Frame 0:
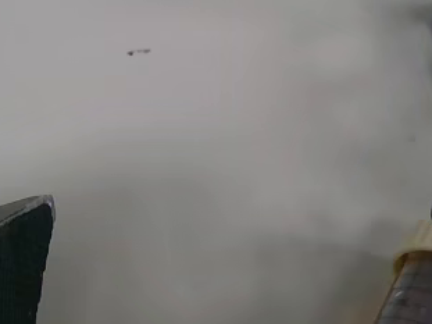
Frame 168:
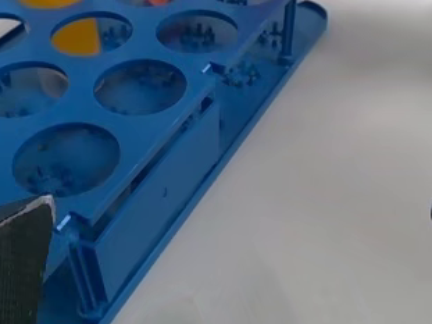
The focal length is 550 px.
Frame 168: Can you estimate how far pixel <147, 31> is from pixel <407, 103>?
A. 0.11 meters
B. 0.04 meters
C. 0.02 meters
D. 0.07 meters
A. 0.11 meters
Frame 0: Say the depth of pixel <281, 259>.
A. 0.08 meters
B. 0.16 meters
B. 0.16 meters
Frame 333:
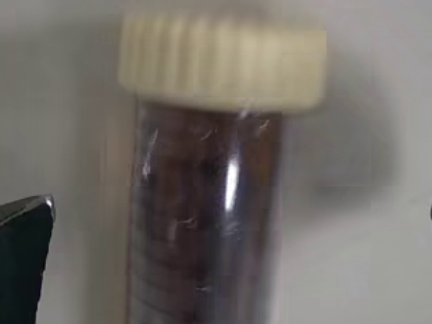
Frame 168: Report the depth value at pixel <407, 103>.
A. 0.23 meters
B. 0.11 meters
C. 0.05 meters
A. 0.23 meters
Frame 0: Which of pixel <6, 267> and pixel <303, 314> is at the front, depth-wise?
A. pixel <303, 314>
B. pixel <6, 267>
B. pixel <6, 267>
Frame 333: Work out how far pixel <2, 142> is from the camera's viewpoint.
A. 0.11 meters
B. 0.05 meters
A. 0.11 meters
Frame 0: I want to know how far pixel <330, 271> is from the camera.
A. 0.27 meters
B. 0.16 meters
B. 0.16 meters
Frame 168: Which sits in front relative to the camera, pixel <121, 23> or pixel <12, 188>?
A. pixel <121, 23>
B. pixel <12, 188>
B. pixel <12, 188>
